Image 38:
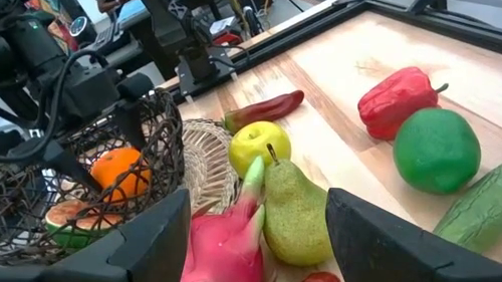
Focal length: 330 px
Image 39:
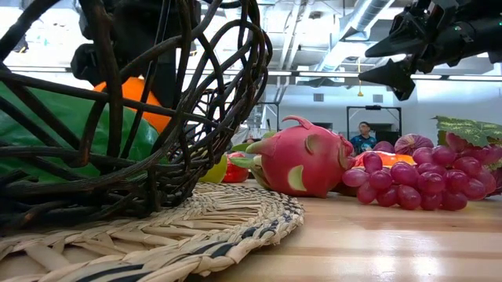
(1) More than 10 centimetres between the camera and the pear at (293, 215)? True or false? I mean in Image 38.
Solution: true
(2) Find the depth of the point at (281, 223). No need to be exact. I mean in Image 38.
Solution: 28 centimetres
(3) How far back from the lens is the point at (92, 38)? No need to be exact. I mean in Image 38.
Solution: 180 centimetres
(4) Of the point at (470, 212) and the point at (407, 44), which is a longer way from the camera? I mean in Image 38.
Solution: the point at (407, 44)
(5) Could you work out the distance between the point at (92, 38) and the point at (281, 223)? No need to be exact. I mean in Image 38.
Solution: 189 centimetres
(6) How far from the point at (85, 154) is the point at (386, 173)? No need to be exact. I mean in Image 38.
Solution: 59 centimetres
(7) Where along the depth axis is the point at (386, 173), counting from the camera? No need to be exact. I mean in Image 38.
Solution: 36 centimetres
